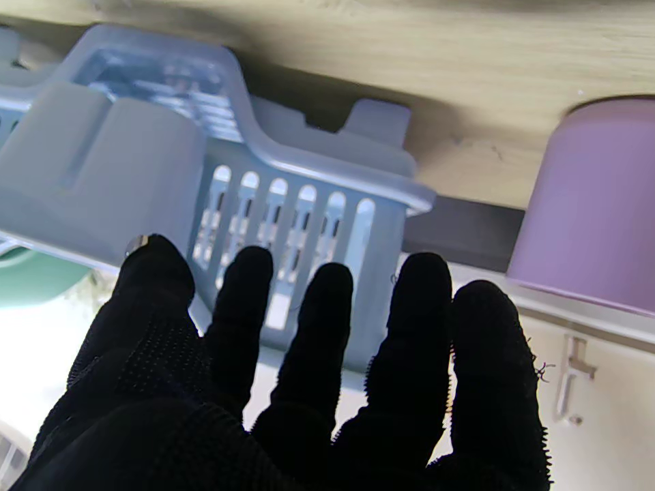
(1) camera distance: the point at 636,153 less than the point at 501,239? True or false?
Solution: true
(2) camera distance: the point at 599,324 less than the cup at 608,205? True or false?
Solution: false
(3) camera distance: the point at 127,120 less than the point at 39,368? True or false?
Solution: true
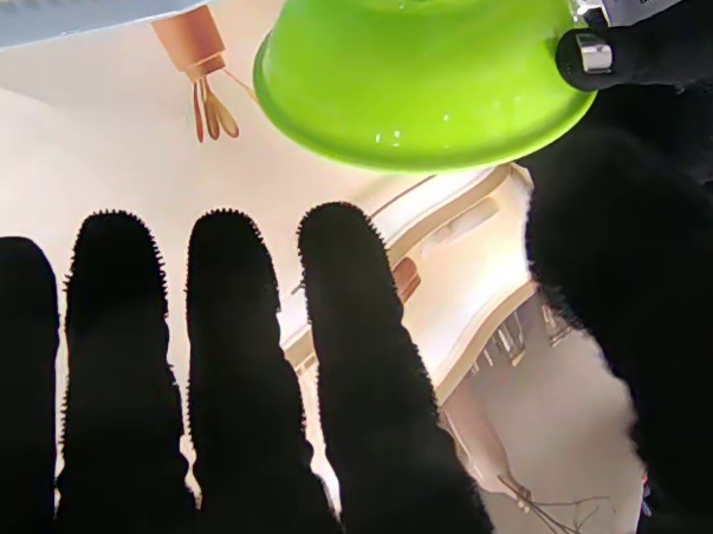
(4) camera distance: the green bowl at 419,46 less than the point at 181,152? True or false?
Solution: true
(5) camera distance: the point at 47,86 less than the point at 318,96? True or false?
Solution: false
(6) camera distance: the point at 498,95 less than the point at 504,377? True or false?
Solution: true
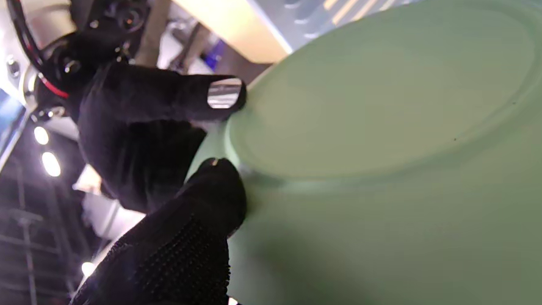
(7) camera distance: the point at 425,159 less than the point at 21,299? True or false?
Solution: true
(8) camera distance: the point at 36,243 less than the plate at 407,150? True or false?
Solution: false
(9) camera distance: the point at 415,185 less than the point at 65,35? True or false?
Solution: true
